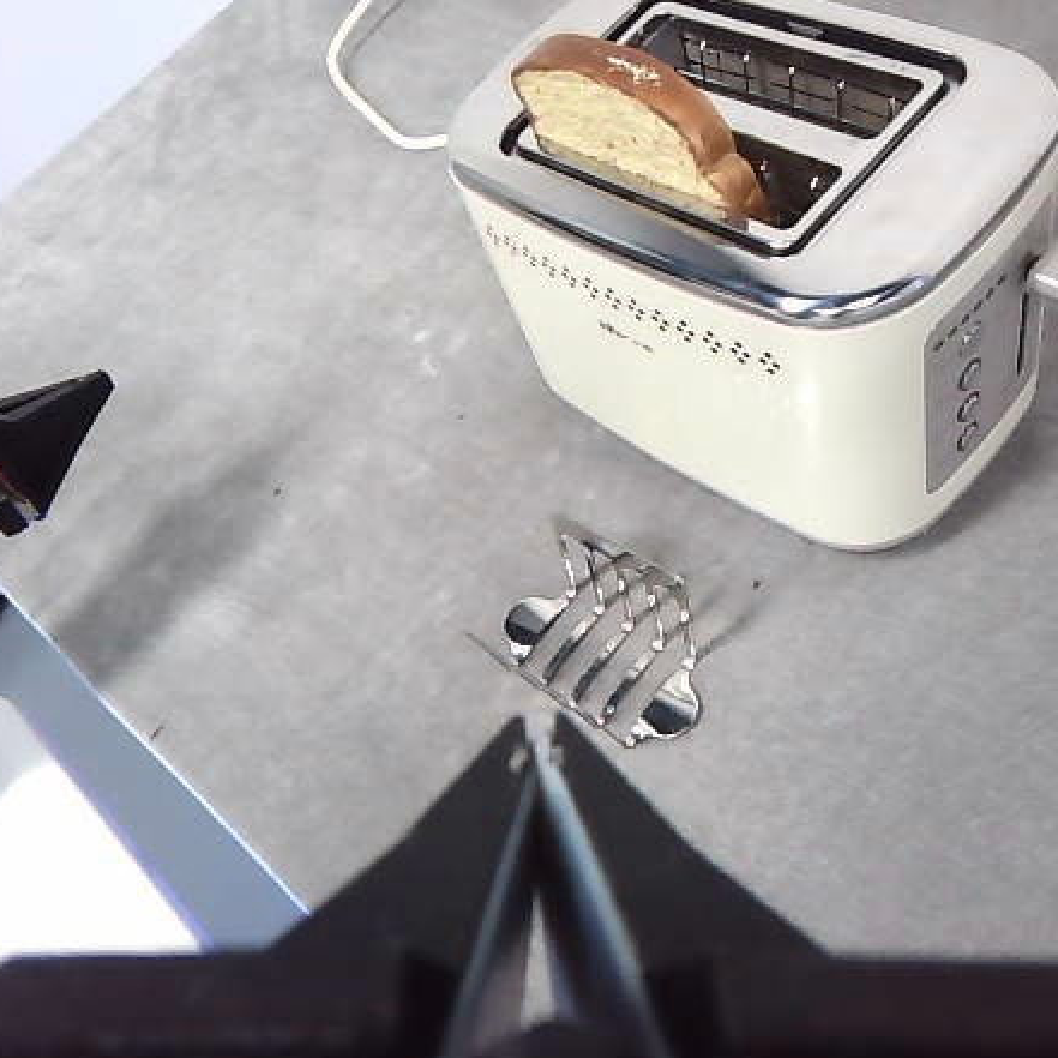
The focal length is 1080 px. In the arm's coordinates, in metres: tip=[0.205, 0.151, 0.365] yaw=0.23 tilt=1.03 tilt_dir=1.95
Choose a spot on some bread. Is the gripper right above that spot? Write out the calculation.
Bread: pixel (620, 118)
Spot straight below the gripper: below the picture
Gap right in the picture ≈ 0.000 m
Gap up in the picture ≈ 0.320 m
Picture right, in the arm's axes = (cos(yaw), sin(yaw)) = (cos(0.23), sin(0.23)) = (0.974, 0.228)
Picture up, in the arm's axes = (-sin(yaw), cos(yaw)) = (-0.228, 0.974)
Move = gap right × picture right + gap up × picture up = 0.000 × (0.974, 0.228) + 0.320 × (-0.228, 0.974) = (-0.073, 0.312) m
New position = tip + move = (0.205, 0.151) + (-0.073, 0.312) = (0.132, 0.463) m
Length of the move = √((-0.073)² + 0.312²) = 0.320 m
Lined up (within 0.02 m)? 0.320 ≥ 0.02, so no
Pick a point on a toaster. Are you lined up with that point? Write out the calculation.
Toaster: pixel (761, 370)
Spot straight below the gripper: below the picture
Gap right in the picture ≈ 0.041 m
Gap up in the picture ≈ 0.251 m
Picture right, in the arm's axes = (cos(yaw), sin(yaw)) = (cos(0.23), sin(0.23)) = (0.974, 0.228)
Picture up, in the arm's axes = (-sin(yaw), cos(yaw)) = (-0.228, 0.974)
Move = gap right × picture right + gap up × picture up = 0.041 × (0.974, 0.228) + 0.251 × (-0.228, 0.974) = (-0.017, 0.254) m
New position = tip + move = (0.205, 0.151) + (-0.017, 0.254) = (0.188, 0.405) m
Length of the move = √((-0.017)² + 0.254²) = 0.255 m
Lined up (within 0.02 m)? 0.255 ≥ 0.02, so no
